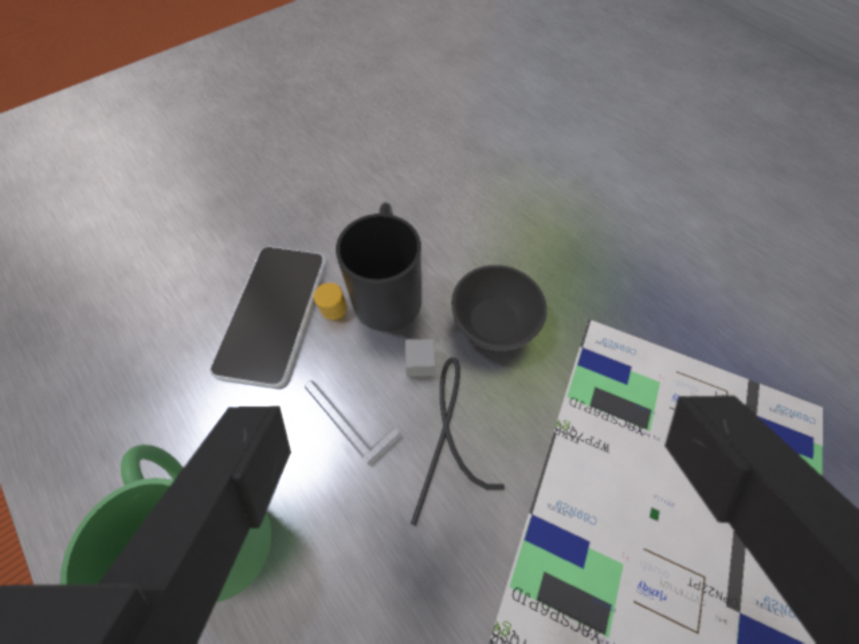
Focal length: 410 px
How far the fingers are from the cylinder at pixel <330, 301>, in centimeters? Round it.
roughly 30 cm

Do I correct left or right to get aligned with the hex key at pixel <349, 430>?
left

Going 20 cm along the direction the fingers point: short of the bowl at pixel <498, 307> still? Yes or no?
Yes

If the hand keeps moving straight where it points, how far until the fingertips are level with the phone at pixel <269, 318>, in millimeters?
266 mm along the approach axis.

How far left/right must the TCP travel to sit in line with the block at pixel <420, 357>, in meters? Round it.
About 0.02 m left, I think.

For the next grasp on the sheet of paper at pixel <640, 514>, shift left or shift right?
That's right.

